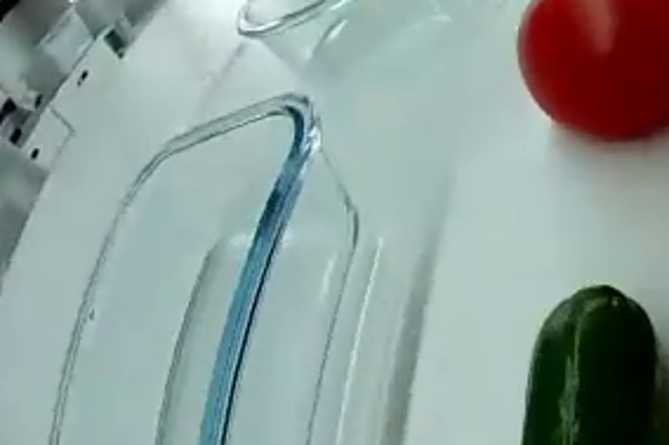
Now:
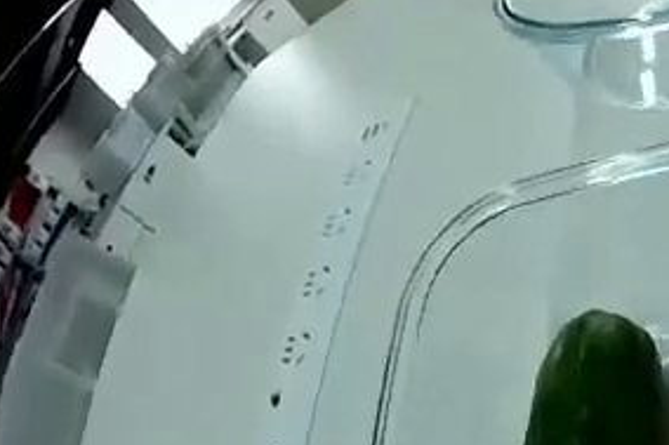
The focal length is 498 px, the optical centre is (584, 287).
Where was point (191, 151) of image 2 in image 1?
[121, 59]
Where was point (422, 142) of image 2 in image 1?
[226, 86]
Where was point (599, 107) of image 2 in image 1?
[317, 68]
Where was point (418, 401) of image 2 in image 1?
[159, 271]
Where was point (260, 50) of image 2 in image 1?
out of view
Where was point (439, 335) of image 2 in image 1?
[180, 228]
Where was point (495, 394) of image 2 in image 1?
[189, 267]
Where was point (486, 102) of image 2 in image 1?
[270, 58]
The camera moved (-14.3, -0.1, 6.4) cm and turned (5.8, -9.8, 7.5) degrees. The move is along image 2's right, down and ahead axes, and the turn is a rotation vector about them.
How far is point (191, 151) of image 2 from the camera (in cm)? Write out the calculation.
Same point in image 1: (121, 59)
Lens distortion: too large to triangulate
Estimated depth ≈ 167.5 cm
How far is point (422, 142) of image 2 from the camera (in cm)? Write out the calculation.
Same point in image 1: (226, 86)
Lens distortion: too large to triangulate
Estimated depth ≈ 28.6 cm
